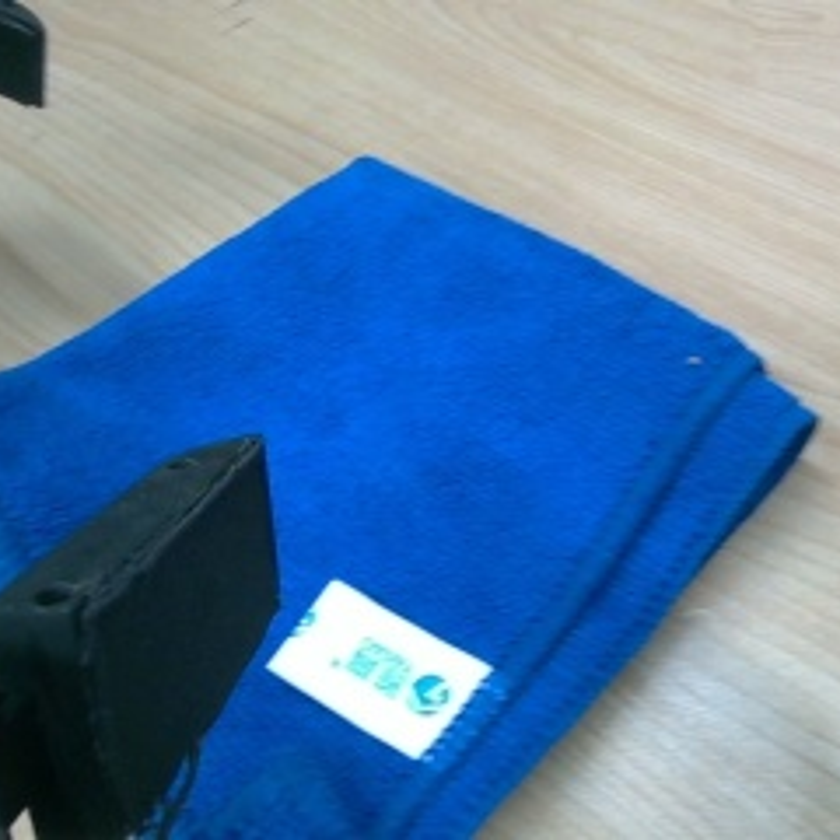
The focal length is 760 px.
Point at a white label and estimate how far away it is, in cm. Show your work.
Pixel: (362, 659)
Edge pixels: (349, 718), (406, 621)
Size in pixels = sqrt((406 - 349)**2 + (718 - 621)**2) = 113 px
Physical size ~ 2.0 cm
Depth = focal length * physical size / size in pixels = 760 * 2.0 / 113 = 13.5 cm
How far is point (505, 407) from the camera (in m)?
0.17
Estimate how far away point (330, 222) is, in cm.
20.5
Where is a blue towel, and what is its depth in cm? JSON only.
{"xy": [533, 435], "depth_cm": 16.5}
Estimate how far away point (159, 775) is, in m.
0.07
